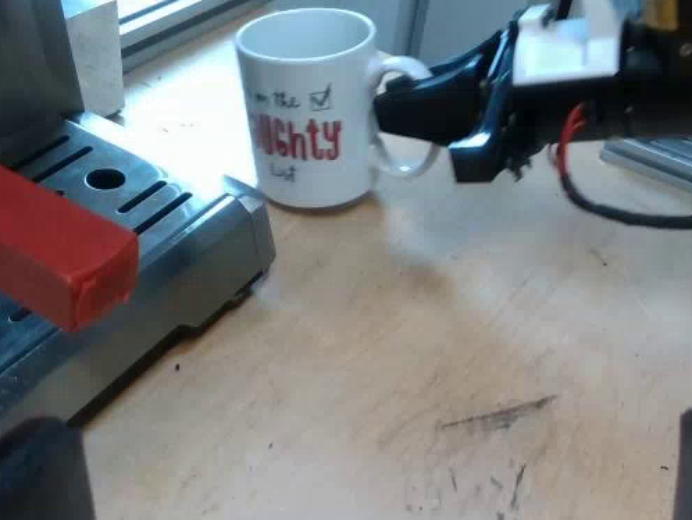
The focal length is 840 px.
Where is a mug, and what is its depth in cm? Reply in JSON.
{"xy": [309, 106], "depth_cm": 46.6}
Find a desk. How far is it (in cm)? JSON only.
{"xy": [468, 349], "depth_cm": 44.9}
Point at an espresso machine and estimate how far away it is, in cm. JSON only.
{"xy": [189, 245], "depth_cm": 39.7}
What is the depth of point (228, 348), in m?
0.43
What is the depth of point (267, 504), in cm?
36.1
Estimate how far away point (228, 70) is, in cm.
64.9
